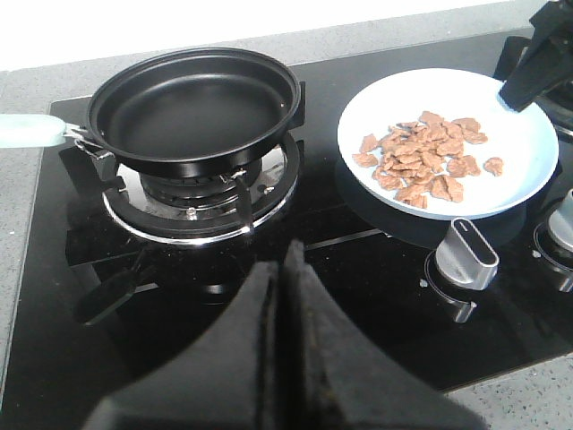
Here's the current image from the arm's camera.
straight-line distance the surface at x=427, y=86 to the surface at x=475, y=349 - 27.6 centimeters.
proximity winner the surface at x=307, y=49 vs the surface at x=209, y=387 - The surface at x=209, y=387.
camera-to-surface at x=534, y=225 distance - 35.9 centimeters.
